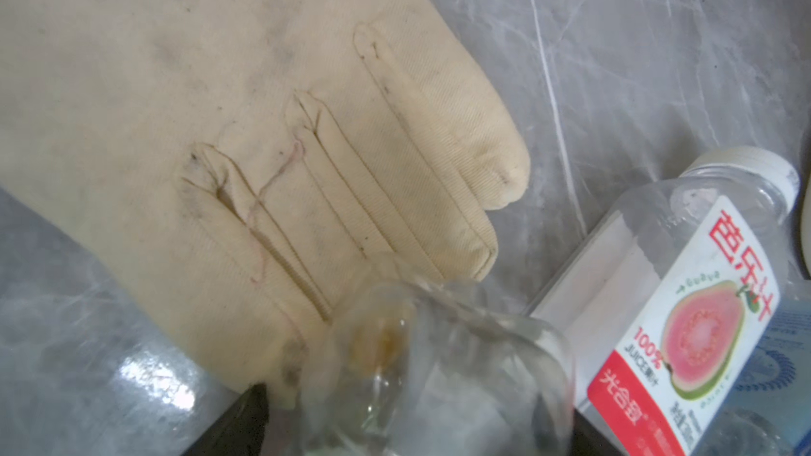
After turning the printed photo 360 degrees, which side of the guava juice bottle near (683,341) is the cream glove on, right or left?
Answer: left
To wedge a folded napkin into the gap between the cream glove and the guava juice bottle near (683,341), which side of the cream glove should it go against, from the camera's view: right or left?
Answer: right
